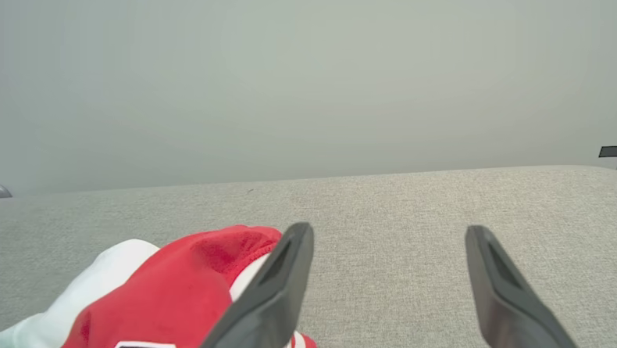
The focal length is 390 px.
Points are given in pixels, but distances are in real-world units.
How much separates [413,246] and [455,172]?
0.160 m

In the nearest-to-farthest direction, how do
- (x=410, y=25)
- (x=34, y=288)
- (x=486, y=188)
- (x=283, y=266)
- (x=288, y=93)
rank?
(x=283, y=266), (x=34, y=288), (x=486, y=188), (x=410, y=25), (x=288, y=93)

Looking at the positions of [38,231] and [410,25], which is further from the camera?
[410,25]

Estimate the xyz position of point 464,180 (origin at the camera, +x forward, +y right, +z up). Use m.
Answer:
(0.401, 0.172, -0.006)

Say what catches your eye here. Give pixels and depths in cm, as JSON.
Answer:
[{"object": "pale wall", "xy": [267, 37], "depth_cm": 58.0}]

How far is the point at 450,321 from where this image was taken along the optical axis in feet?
0.768

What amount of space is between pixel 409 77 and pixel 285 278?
0.529 m

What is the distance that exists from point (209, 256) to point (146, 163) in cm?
56.5

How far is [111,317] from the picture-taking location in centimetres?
17.4

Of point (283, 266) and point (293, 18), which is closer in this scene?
point (283, 266)

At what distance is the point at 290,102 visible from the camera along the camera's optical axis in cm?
62.4

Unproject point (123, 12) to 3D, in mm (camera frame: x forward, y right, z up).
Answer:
(606, -259, 229)

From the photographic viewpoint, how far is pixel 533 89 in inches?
20.92

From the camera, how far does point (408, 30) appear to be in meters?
0.531

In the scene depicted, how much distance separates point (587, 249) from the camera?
0.896 feet

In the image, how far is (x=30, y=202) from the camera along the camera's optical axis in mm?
494

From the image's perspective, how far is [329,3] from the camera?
537 millimetres

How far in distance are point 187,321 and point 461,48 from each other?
0.505 m
